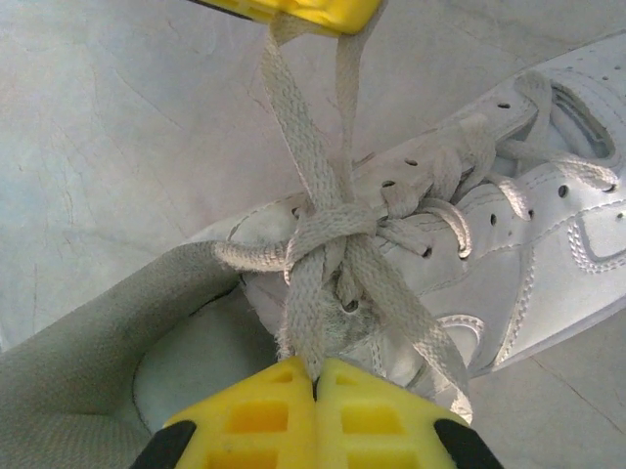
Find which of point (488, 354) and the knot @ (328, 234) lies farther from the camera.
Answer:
point (488, 354)
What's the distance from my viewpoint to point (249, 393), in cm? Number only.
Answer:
7.3
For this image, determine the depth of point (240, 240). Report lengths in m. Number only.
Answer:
0.098
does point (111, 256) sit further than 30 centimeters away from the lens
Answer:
no
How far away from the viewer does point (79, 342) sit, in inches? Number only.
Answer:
4.8
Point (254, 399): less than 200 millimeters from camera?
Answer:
yes
